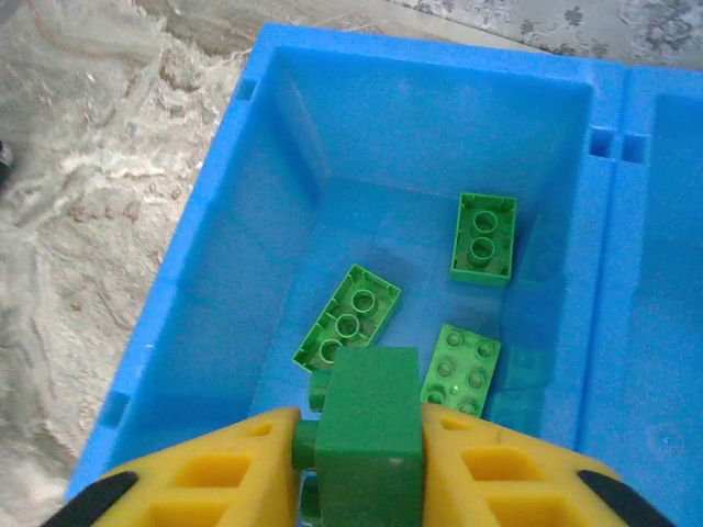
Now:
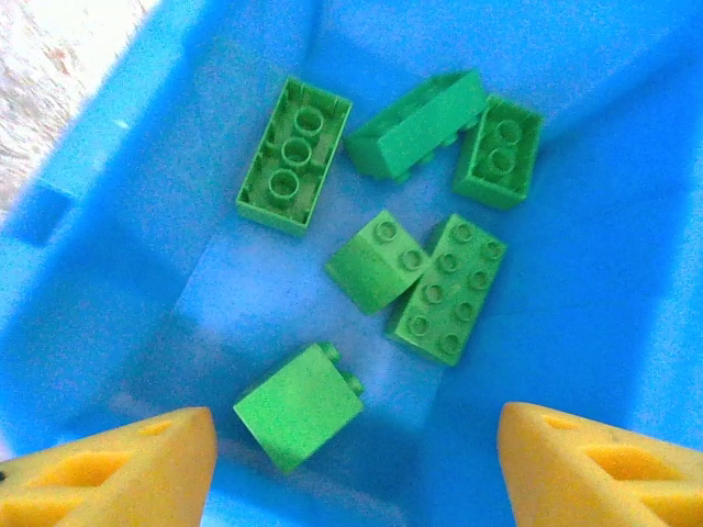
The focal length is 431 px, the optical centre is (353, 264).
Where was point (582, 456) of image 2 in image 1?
on the gripper
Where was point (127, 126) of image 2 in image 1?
[153, 346]
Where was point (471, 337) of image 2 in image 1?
hidden
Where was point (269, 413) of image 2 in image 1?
hidden
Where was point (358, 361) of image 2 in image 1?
hidden
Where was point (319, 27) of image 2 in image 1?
[316, 183]
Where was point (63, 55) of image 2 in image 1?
[158, 254]
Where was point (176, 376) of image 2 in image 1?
hidden
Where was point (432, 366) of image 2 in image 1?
hidden
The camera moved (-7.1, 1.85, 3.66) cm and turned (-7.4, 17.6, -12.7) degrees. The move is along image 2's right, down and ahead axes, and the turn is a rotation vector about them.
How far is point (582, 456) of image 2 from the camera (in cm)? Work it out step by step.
Match in image 1: it moves with the camera, so can't triangulate
Estimated depth ≈ 6.7 cm
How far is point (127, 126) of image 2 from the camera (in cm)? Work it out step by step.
Match in image 1: (153, 346)
Lens distortion: small
With the camera's turn undone = (153, 346) rotated by (7.4, -17.6, 12.7) degrees = (-48, 229)
Disparity in x = -48 − 127 = -175 px
Pixels from centre = -48 − 353 = -401 px
Depth = (focal length × move right − pixels from centre × move ahead) / disparity = (431 × (-7.1) − (-401) × 3.66) / (-175) = (-3060.1 − (-1467.66)) / (-175) = -1592.44 / (-175) = 9.1 cm
